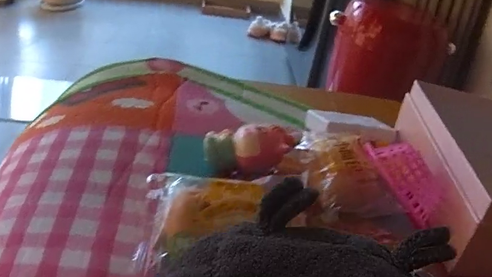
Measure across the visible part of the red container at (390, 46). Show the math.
Physical span ≈ 25.6 cm
Opposite edges: (335, 40), (445, 57)
Span in the image = √((445 − 335)² + (57 − 40)²) = 111 px
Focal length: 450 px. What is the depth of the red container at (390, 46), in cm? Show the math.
Distance from the camera = focal length × physical span / span in the image = 450 × 25.6 / 111 = 103.8 cm
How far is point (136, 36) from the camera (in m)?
2.03
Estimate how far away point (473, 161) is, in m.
0.46
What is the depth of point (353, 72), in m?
1.00
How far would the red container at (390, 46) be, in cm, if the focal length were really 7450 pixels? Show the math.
Distance from the camera = focal length × physical span / span in the image = 7450 × 25.6 / 111 = 1718.2 cm
